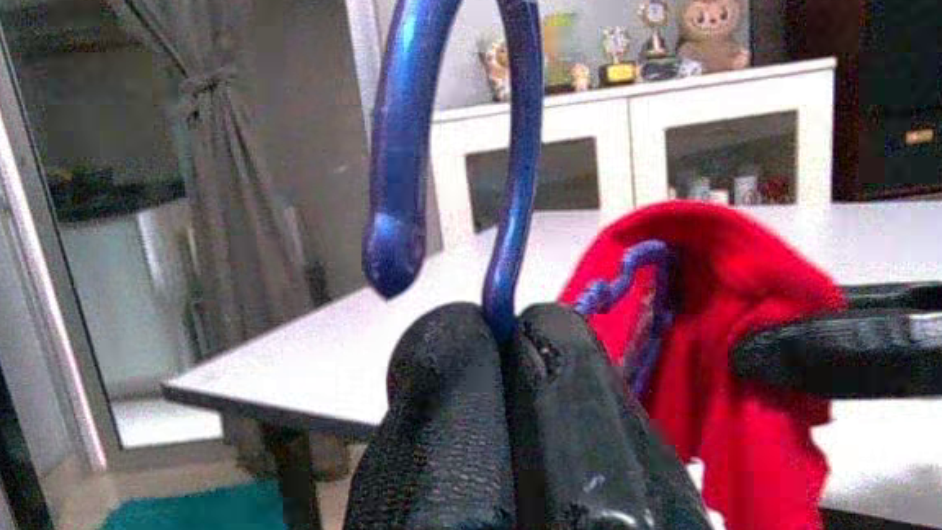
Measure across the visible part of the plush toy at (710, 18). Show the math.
Physical size ≈ 11.9 cm
Endpoints: (681, 18), (740, 18)
Size in pixels = 740 - 681 = 59 px
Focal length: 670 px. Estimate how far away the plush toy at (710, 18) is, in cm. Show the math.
Depth = focal length · physical size / size in pixels = 670 · 11.9 / 59 = 135.1 cm
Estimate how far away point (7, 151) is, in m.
1.488
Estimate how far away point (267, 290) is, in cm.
142.6
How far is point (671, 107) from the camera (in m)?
1.177
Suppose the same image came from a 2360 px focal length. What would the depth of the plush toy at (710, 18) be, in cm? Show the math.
Depth = focal length · physical size / size in pixels = 2360 · 11.9 / 59 = 476.0 cm
